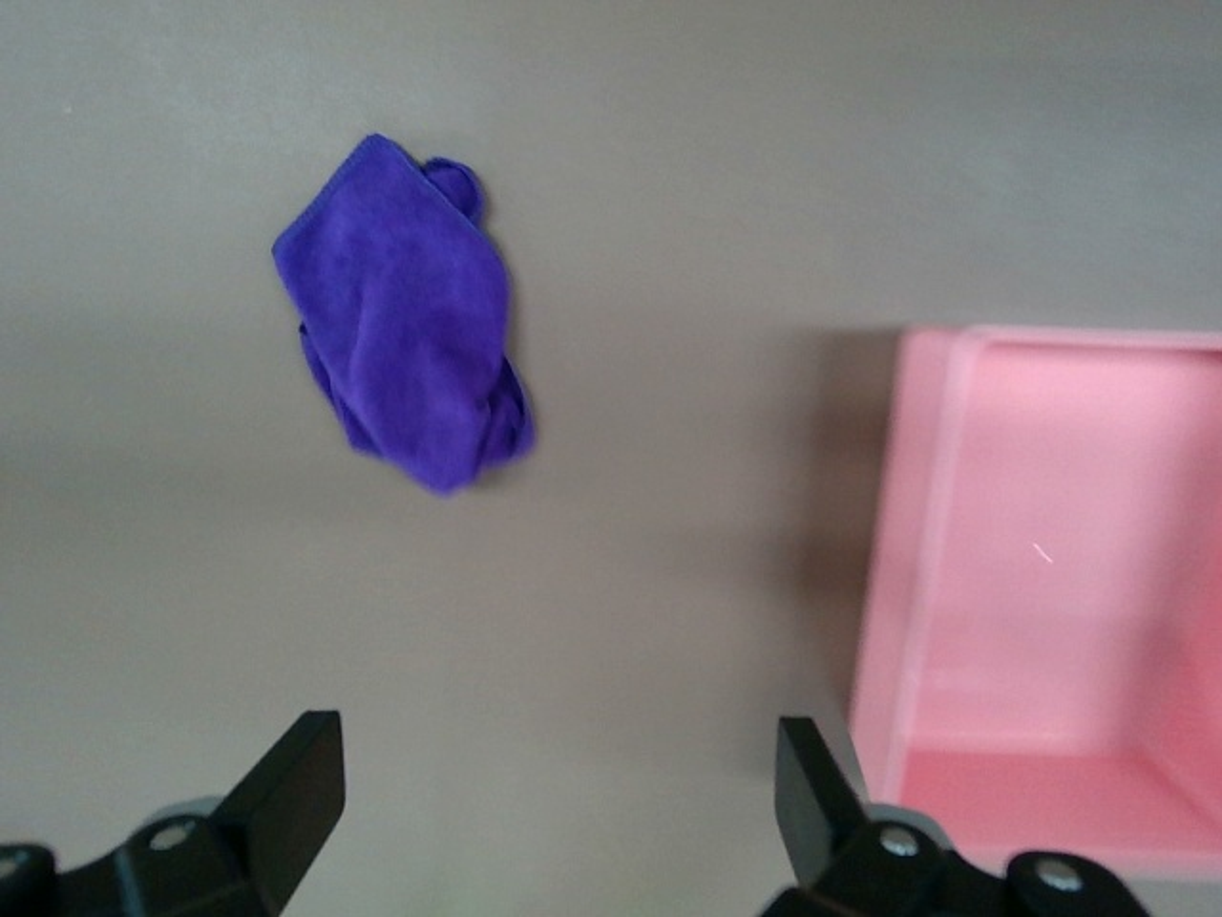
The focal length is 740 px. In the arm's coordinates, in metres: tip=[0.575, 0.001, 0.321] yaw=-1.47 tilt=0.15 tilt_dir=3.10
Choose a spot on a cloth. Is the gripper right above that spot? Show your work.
Cloth: pixel (405, 365)
Spot straight below the gripper: (604, 422)
Gap right in the picture ≈ -0.116 m
Gap up in the picture ≈ 0.042 m
Picture right, in the arm's axes = (cos(yaw), sin(yaw)) = (cos(-1.47), sin(-1.47)) = (0.101, -0.995)
Picture up, in the arm's axes = (-sin(yaw), cos(yaw)) = (0.995, 0.101)
Move = gap right × picture right + gap up × picture up = -0.116 × (0.101, -0.995) + 0.042 × (0.995, 0.101) = (0.030, 0.120) m
Target = tip + move = (0.575, 0.001) + (0.030, 0.120) = (0.605, 0.121) m
Length of the move = √(0.030² + 0.120²) = 0.124 m
Lined up (within 0.02 m)? 0.124 ≥ 0.02, so no
